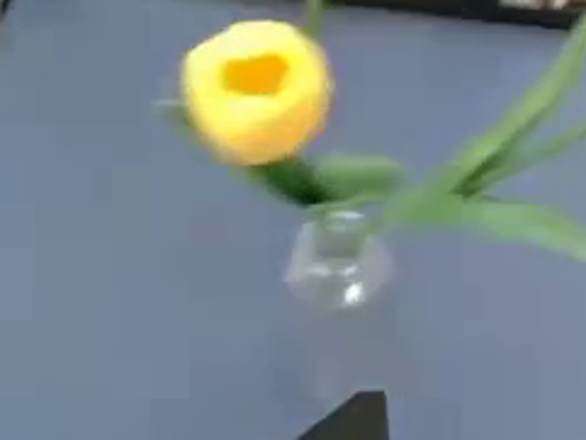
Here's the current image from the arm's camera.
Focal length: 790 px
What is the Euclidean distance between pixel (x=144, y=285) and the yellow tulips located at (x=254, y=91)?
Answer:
I get 36.4 centimetres.
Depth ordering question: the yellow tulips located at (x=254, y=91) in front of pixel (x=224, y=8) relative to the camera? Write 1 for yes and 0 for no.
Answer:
1
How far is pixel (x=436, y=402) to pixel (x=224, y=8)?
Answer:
40.7 centimetres
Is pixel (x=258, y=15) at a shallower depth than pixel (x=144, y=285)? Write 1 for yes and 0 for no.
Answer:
0
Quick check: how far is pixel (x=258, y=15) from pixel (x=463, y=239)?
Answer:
Somewhere around 28.6 centimetres.
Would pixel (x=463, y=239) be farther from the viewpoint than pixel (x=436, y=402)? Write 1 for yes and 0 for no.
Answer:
1
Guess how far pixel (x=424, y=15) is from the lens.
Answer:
I'd estimate 68.9 centimetres.
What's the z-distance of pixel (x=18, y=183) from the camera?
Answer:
It's 60.4 centimetres away.
